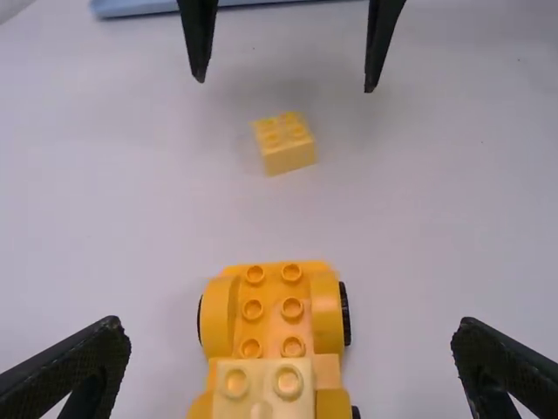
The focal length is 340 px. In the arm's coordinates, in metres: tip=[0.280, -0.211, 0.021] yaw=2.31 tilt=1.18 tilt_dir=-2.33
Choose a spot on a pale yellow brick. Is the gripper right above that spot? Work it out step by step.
Pale yellow brick: at (263, 388)
Going straight down, the gripper lands at: (299, 361)
Gap right in the image ~ -0.012 m
Gap up in the image ~ -0.008 m
Image right, in the arm's axes = (cos(yaw), sin(yaw)) = (cos(2.31), sin(2.31)) = (-0.674, 0.739)
Image up, in the arm's axes = (-sin(yaw), cos(yaw)) = (-0.739, -0.674)
Move = gap right * image right + gap up * image up = -0.012 * (-0.674, 0.739) + (-0.008) * (-0.739, -0.674) = (0.014, -0.003) m
Target = tip + move = (0.280, -0.211) + (0.014, -0.003) = (0.294, -0.214) m
Distance to move = sqrt(0.014**2 + (-0.003)**2) = 0.014 m
Lined up (within 0.02 m)? 0.014 < 0.02, so yes
